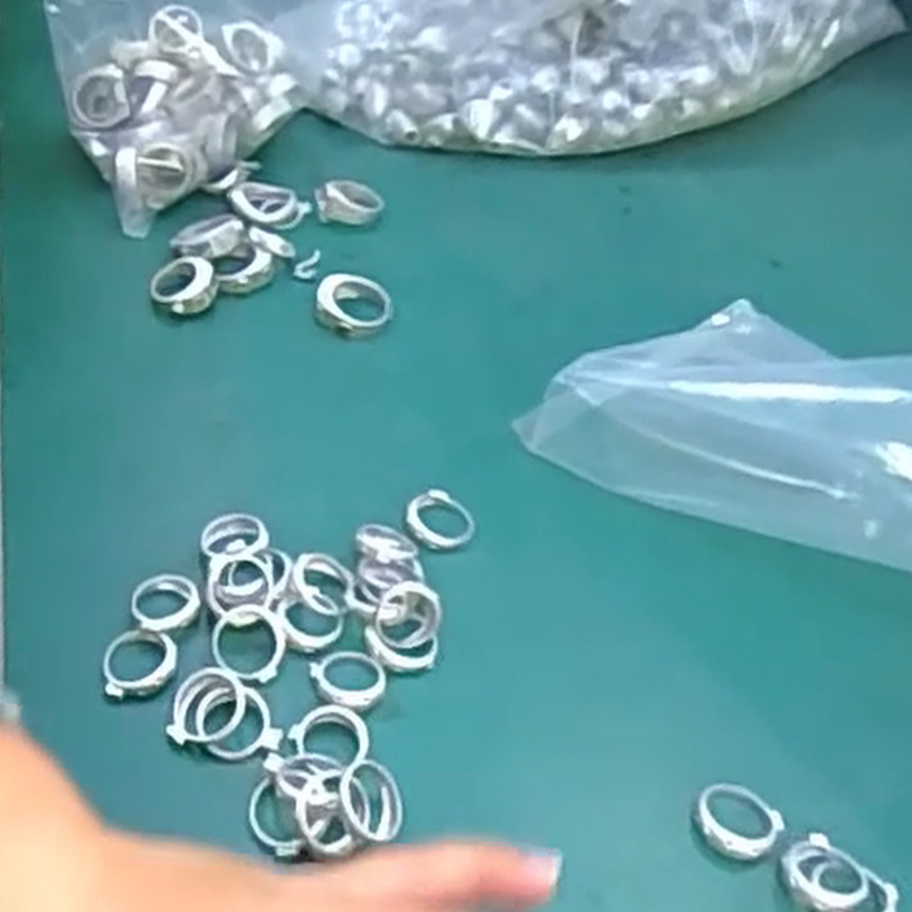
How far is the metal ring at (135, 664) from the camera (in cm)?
35.1
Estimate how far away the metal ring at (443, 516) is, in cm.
39.9
